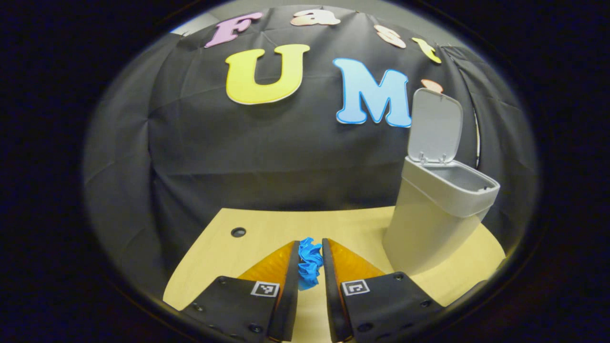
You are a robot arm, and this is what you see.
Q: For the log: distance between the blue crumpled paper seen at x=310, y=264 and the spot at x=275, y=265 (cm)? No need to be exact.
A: 3 centimetres.
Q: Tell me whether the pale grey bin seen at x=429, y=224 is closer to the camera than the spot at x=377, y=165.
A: Yes.
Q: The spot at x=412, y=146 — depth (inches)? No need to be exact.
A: 12 inches.
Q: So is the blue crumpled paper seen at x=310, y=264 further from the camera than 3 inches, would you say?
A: Yes.
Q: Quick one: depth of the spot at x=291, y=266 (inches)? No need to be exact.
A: 3 inches.
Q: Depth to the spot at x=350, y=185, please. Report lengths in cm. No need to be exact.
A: 55 centimetres.
